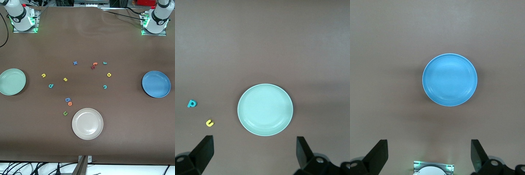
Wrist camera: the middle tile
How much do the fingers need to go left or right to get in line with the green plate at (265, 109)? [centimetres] 1.4 cm right
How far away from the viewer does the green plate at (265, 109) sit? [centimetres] about 52.2 cm
